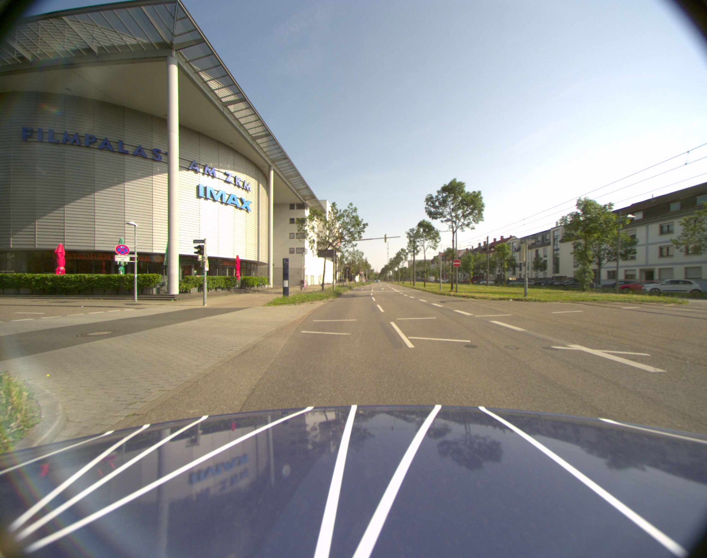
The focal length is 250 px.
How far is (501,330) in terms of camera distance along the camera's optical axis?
900 cm

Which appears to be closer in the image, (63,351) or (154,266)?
(63,351)

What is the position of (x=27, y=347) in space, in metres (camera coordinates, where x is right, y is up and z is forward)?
(-7.53, -1.50, 5.71)

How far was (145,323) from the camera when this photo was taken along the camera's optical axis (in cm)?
879

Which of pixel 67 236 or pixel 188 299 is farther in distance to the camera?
pixel 67 236

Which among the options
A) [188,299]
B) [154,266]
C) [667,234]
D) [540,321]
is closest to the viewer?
[540,321]

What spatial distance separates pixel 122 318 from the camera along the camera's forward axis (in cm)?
1006

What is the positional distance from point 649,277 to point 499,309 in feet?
133

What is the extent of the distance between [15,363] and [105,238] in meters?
22.7

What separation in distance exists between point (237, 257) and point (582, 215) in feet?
109

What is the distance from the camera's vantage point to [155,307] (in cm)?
1357

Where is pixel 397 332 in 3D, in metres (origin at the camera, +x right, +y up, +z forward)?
(1.55, -1.86, 9.07)

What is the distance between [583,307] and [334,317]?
15.1 meters

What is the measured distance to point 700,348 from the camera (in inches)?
242

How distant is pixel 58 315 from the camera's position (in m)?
10.5

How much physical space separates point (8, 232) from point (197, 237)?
1286cm

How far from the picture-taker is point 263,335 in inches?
295

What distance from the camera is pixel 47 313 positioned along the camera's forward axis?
11394 mm

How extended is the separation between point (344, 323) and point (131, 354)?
615 centimetres

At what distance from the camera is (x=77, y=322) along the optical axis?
8886mm

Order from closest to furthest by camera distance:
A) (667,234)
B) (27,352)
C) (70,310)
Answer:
1. (27,352)
2. (70,310)
3. (667,234)

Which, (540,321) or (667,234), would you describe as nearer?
(540,321)

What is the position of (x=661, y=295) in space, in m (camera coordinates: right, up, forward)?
(30.29, -1.38, 24.56)
